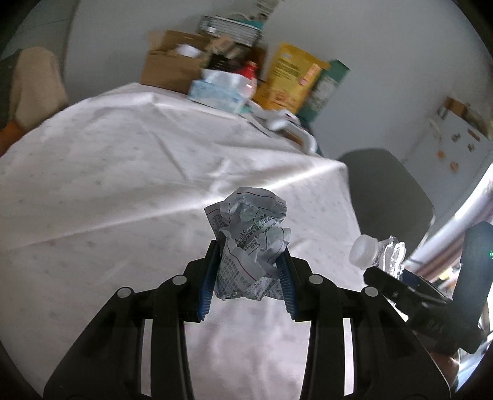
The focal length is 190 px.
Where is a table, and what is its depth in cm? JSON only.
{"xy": [107, 190], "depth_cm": 17.9}
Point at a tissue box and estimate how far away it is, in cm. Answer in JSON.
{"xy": [215, 95], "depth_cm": 42.2}
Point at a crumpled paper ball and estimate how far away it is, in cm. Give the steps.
Location: (251, 242)
Edges: (221, 248), (289, 240)
Size in pixels = sqrt((289 - 221)^2 + (248 - 240)^2) = 68 px
Real size: about 4.0 cm
Distance from the camera = focal length * real size / size in pixels = 190 * 4.0 / 68 = 11.2 cm
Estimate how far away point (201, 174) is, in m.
0.264
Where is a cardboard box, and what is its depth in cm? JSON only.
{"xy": [173, 67], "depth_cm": 39.9}
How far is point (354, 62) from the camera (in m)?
0.651
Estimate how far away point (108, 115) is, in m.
0.266
